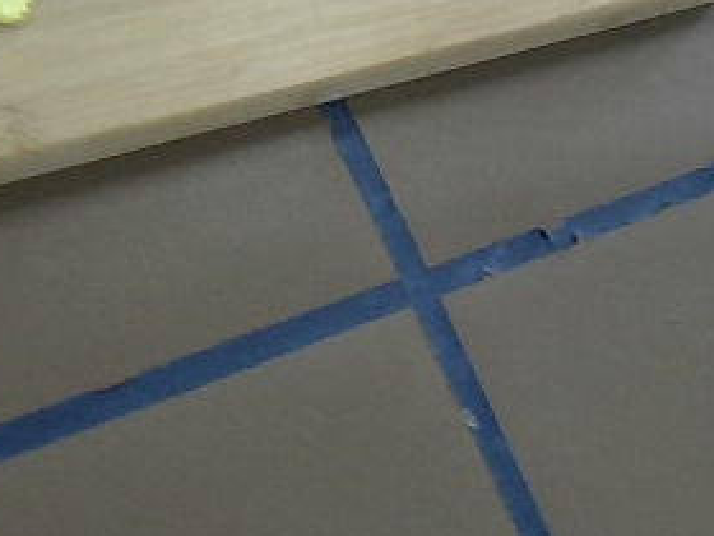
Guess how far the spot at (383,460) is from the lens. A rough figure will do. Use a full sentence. Looking through the camera, the spot at (383,460) is about 14 inches away.
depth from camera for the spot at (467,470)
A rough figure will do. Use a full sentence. Looking through the camera, the spot at (467,470) is about 14 inches away.
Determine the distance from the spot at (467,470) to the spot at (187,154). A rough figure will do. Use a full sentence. The spot at (467,470) and the spot at (187,154) sit about 5 inches from each other.
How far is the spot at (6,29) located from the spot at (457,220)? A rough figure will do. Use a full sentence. The real-world distance between the spot at (6,29) and the spot at (457,220) is approximately 6 inches.
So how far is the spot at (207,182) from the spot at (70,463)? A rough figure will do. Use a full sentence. The spot at (207,182) and the spot at (70,463) sit about 4 inches from each other.
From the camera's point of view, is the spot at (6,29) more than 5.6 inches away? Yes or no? Yes.
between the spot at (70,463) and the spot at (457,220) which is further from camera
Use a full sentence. Ranking the spot at (70,463) and the spot at (457,220) by depth, the farther comes out as the spot at (457,220).
